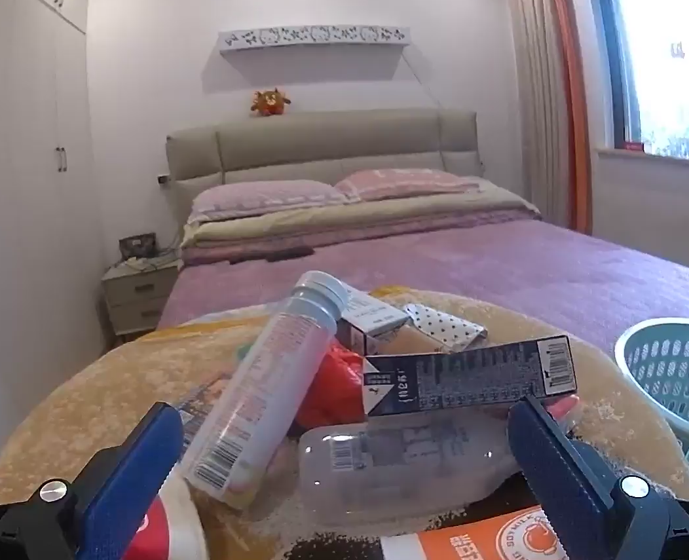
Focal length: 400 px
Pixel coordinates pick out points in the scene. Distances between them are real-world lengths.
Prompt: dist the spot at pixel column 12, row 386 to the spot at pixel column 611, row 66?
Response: Roughly 3340mm

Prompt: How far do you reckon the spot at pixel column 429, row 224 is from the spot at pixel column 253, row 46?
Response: Roughly 1457mm

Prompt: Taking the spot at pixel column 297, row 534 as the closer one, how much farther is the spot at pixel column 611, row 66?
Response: Roughly 1612mm

